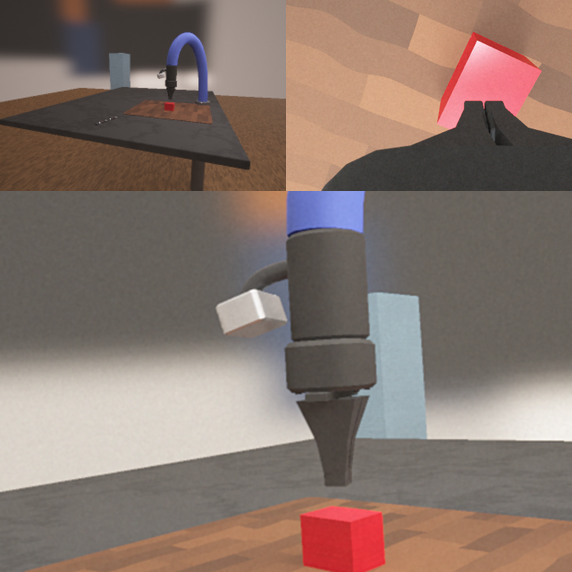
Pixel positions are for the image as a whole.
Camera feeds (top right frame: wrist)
> Do you know how far the fingertips are from the block? In centimetres, please.
About 2.5 centimeters
